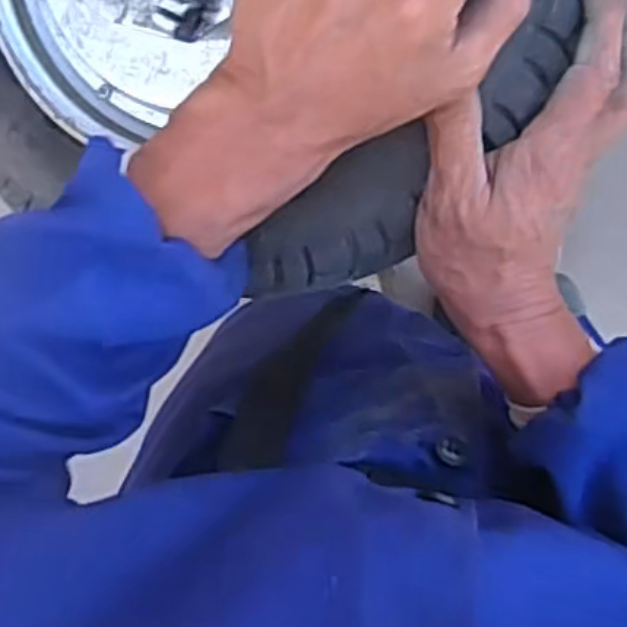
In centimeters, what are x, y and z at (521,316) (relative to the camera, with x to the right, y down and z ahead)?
(9.7, -0.1, 41.9)

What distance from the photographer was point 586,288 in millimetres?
1460

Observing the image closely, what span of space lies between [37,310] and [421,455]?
20.7cm

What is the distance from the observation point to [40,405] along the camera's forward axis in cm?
37.4

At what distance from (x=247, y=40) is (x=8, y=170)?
0.196 metres

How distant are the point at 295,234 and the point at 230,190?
88 millimetres

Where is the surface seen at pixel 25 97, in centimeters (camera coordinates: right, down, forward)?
(-15.8, -11.9, 47.0)

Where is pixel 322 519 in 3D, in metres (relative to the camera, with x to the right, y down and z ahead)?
(0.003, 0.074, 0.354)

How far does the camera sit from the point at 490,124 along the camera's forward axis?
1.309ft

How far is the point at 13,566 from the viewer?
33.1cm

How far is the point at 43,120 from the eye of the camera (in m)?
0.470

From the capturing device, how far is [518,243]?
399mm

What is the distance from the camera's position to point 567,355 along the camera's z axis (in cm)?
42.5

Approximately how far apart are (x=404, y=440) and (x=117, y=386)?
15.3 cm

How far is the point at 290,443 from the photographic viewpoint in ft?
1.601

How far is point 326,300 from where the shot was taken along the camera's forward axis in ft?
2.417
